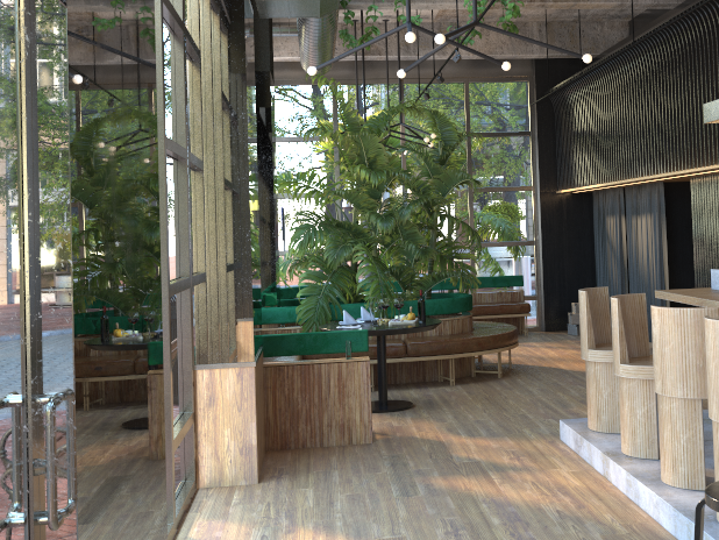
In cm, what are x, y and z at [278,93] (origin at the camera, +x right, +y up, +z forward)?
(-116, 254, 1498)

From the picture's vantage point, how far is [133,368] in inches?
96.0

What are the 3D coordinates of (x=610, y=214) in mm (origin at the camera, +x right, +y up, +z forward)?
(3423, 746, 13853)

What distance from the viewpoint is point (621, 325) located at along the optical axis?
6.27m

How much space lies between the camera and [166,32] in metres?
6.36

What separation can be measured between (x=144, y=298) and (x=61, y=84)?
0.86m

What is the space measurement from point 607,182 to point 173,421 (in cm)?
752

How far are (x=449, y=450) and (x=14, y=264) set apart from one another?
5.90 meters

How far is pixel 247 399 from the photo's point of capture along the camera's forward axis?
6.85 metres

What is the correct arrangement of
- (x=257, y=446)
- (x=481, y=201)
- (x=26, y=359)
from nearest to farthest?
(x=26, y=359)
(x=257, y=446)
(x=481, y=201)

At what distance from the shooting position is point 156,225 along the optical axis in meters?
2.82

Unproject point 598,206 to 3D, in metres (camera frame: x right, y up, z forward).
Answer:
(3.42, 0.90, 14.52)

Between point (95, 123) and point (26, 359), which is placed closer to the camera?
point (26, 359)

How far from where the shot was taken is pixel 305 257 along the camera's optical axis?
11.9 m

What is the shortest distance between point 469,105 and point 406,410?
6.95 m

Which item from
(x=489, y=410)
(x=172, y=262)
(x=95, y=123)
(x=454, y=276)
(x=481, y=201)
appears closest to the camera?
(x=95, y=123)

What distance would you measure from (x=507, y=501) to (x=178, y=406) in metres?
2.07

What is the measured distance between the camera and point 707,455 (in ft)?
20.3

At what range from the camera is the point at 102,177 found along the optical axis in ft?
7.00

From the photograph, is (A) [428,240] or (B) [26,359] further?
(A) [428,240]

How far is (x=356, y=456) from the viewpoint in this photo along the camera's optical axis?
7484 mm

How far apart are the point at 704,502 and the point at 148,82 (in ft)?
7.28

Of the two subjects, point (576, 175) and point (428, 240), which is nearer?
point (428, 240)
